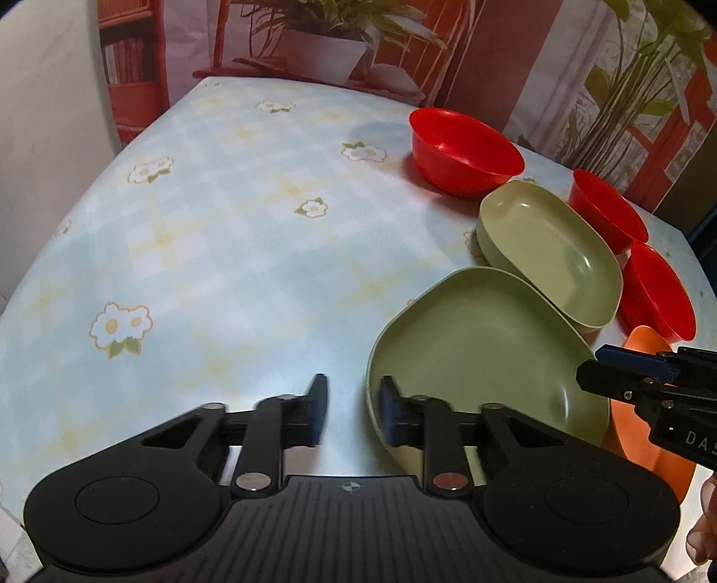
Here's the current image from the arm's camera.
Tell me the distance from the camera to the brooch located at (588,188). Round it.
not in frame

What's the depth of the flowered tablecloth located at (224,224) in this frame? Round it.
22 cm

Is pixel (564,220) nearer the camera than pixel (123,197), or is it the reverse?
pixel (123,197)

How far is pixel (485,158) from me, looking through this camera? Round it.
29 cm

